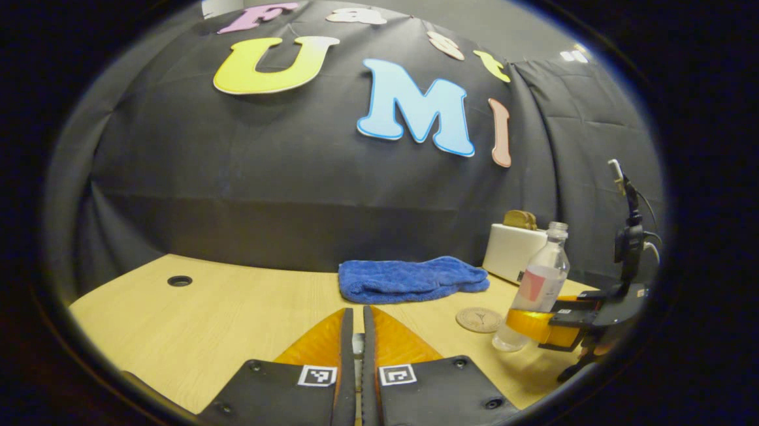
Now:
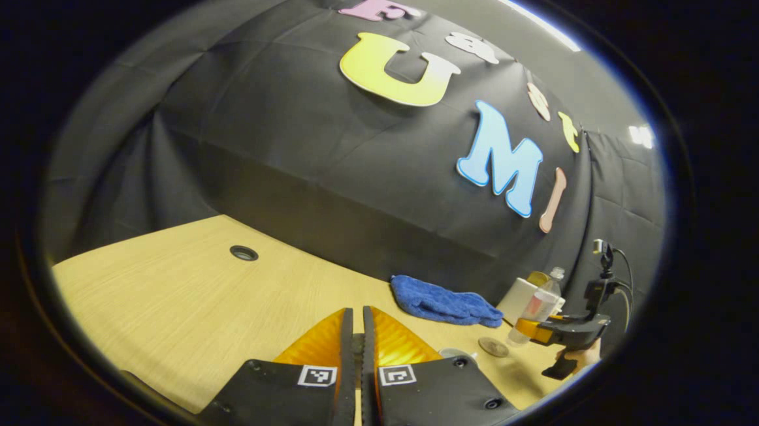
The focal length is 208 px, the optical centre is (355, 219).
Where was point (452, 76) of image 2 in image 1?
[331, 47]
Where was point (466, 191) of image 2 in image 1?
[380, 150]
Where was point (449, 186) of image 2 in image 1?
[358, 151]
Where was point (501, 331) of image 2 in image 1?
[493, 294]
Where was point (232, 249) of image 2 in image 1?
[169, 281]
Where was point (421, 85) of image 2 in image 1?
[295, 67]
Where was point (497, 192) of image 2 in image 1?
[420, 139]
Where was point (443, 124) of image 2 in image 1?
[333, 95]
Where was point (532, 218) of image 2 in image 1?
[480, 155]
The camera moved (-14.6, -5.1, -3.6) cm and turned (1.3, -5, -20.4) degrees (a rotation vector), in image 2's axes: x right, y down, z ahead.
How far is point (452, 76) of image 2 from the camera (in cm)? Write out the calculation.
Same point in image 1: (331, 47)
Lens distortion: too large to triangulate
Depth by eye: about 46.8 cm
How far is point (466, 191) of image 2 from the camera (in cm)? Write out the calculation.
Same point in image 1: (380, 150)
Lens distortion: too large to triangulate
Depth by eye: about 52.8 cm
